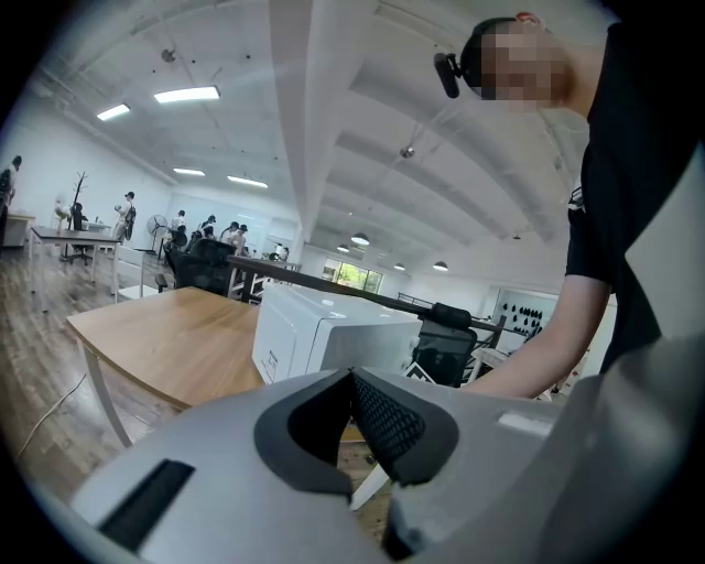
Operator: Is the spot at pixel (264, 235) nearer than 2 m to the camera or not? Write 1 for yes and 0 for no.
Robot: 0
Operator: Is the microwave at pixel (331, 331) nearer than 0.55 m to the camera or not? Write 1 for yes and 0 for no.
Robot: 1
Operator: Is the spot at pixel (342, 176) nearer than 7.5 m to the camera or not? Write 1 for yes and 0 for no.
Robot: 1
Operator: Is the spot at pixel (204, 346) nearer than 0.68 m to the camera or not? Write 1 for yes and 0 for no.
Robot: 1
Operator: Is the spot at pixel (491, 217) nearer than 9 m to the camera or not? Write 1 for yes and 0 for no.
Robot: 1
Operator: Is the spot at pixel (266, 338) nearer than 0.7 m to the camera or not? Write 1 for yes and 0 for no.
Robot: 1
